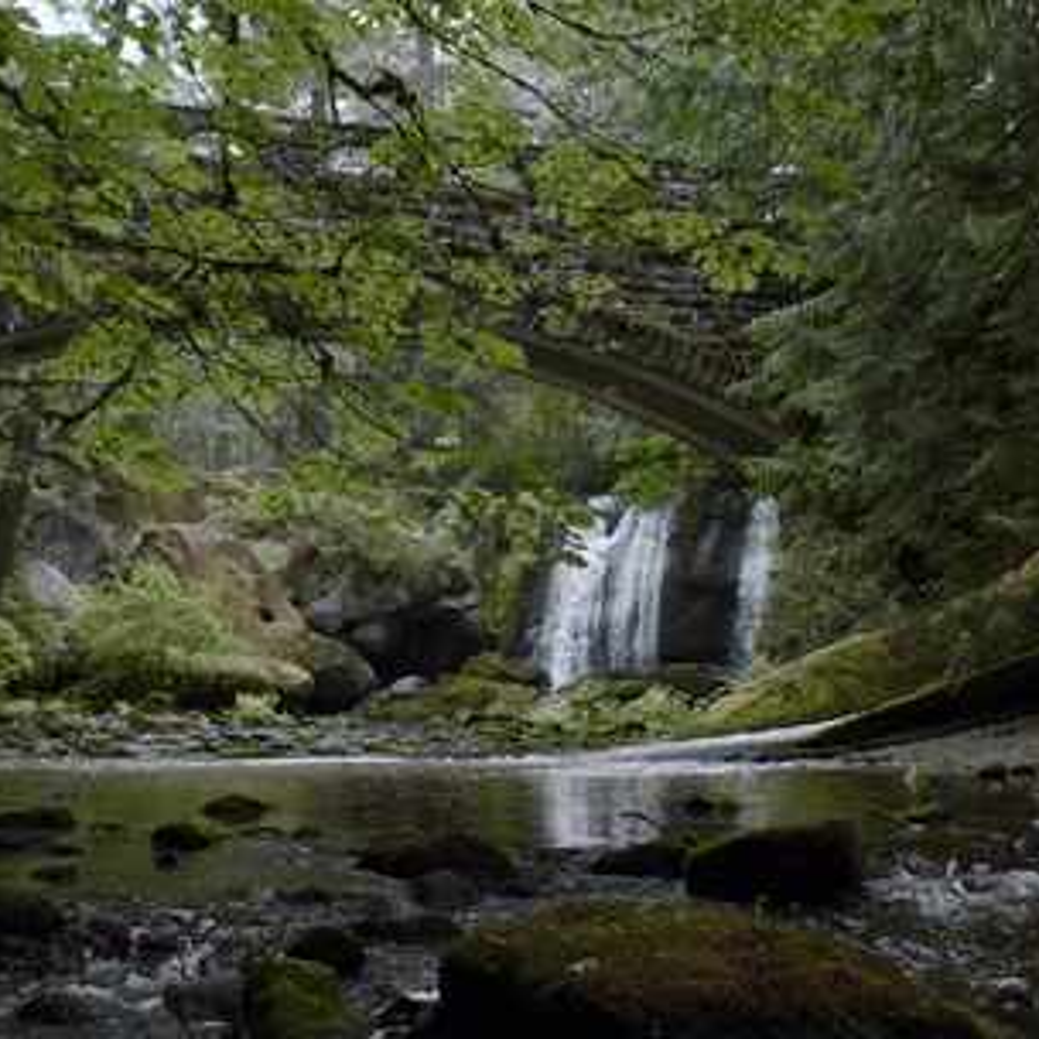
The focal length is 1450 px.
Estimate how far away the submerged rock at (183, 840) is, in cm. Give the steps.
Opposite edges: (149, 838), (217, 838)
Real size ≈ 25.8 cm
Size in pixels = 217 − 149 = 68 px
Depth = focal length × real size / size in pixels = 1450 × 25.8 / 68 = 550.1 cm
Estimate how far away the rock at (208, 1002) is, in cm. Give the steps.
Opposite edges: (164, 1004), (240, 1004)
Real size ≈ 15.4 cm
Size in pixels = 240 − 164 = 76 px
Depth = focal length × real size / size in pixels = 1450 × 15.4 / 76 = 293.8 cm
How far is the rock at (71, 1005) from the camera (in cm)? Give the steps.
Opposite edges: (13, 1009), (117, 1012)
Real size ≈ 20.8 cm
Size in pixels = √((117 − 13)² + (1012 − 1009)²) = 104 px
Depth = focal length × real size / size in pixels = 1450 × 20.8 / 104 = 290.0 cm
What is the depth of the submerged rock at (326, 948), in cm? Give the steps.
Opposite edges: (296, 934), (367, 962)
Real size ≈ 17.0 cm
Size in pixels = √((367 − 296)² + (962 − 934)²) = 76 px
Depth = focal length × real size / size in pixels = 1450 × 17.0 / 76 = 324.3 cm
